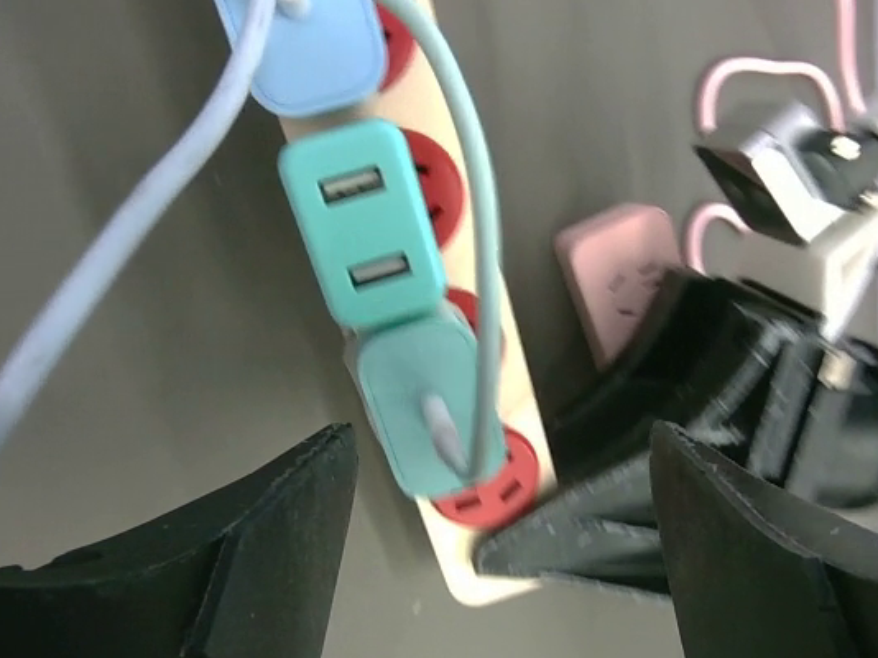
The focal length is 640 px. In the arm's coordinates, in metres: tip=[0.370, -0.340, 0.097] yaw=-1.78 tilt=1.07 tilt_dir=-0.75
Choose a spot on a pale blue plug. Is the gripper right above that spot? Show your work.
Pale blue plug: at (316, 43)
Spot straight below the gripper: (333, 411)
Offset right in the picture ≈ -0.044 m
Offset up in the picture ≈ 0.079 m
Picture right, in the arm's axes = (cos(yaw), sin(yaw)) = (cos(-1.78), sin(-1.78)) = (-0.208, -0.978)
Picture up, in the arm's axes = (-sin(yaw), cos(yaw)) = (0.978, -0.208)
Move = offset right × picture right + offset up × picture up = -0.044 × (-0.208, -0.978) + 0.079 × (0.978, -0.208) = (0.086, 0.027) m
Goal = tip + move = (0.370, -0.340) + (0.086, 0.027) = (0.456, -0.313) m
Distance to move = √(0.086² + 0.027²) = 0.090 m
Lined up (within 0.02 m)? 0.090 ≥ 0.02, so no
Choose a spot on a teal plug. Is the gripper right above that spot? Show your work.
Teal plug: at (420, 402)
Spot straight below the gripper: (333, 411)
Offset right in the picture ≈ -0.013 m (measured parallel to the ground, though from here the point appears right of the landing spot)
Offset up in the picture ≈ 0.009 m
Picture right, in the arm's axes = (cos(yaw), sin(yaw)) = (cos(-1.78), sin(-1.78)) = (-0.208, -0.978)
Picture up, in the arm's axes = (-sin(yaw), cos(yaw)) = (0.978, -0.208)
Move = offset right × picture right + offset up × picture up = -0.013 × (-0.208, -0.978) + 0.009 × (0.978, -0.208) = (0.012, 0.011) m
Goal = tip + move = (0.370, -0.340) + (0.012, 0.011) = (0.382, -0.329) m
Distance to move = √(0.012² + 0.011²) = 0.016 m
Lined up (within 0.02 m)? 0.016 < 0.02, so yes
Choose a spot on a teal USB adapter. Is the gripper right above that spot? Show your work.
Teal USB adapter: at (365, 232)
Spot straight below the gripper: (333, 411)
Offset right in the picture ≈ -0.032 m (measured parallel to the ground, though from here the point appears right of the landing spot)
Offset up in the picture ≈ 0.045 m
Picture right, in the arm's axes = (cos(yaw), sin(yaw)) = (cos(-1.78), sin(-1.78)) = (-0.208, -0.978)
Picture up, in the arm's axes = (-sin(yaw), cos(yaw)) = (0.978, -0.208)
Move = offset right × picture right + offset up × picture up = -0.032 × (-0.208, -0.978) + 0.045 × (0.978, -0.208) = (0.051, 0.022) m
Goal = tip + move = (0.370, -0.340) + (0.051, 0.022) = (0.421, -0.318) m
Distance to move = √(0.051² + 0.022²) = 0.056 m
Lined up (within 0.02 m)? 0.056 ≥ 0.02, so no
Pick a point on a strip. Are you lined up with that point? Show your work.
Strip: at (485, 578)
Spot straight below the gripper: (333, 411)
Offset right in the picture ≈ 0.041 m
Offset up in the picture ≈ -0.057 m
Picture right, in the arm's axes = (cos(yaw), sin(yaw)) = (cos(-1.78), sin(-1.78)) = (-0.208, -0.978)
Picture up, in the arm's axes = (-sin(yaw), cos(yaw)) = (0.978, -0.208)
Move = offset right × picture right + offset up × picture up = 0.041 × (-0.208, -0.978) + (-0.057) × (0.978, -0.208) = (-0.064, -0.028) m
Goal = tip + move = (0.370, -0.340) + (-0.064, -0.028) = (0.306, -0.368) m
Distance to move = √((-0.064)² + (-0.028)²) = 0.070 m
Lined up (within 0.02 m)? 0.070 ≥ 0.02, so no
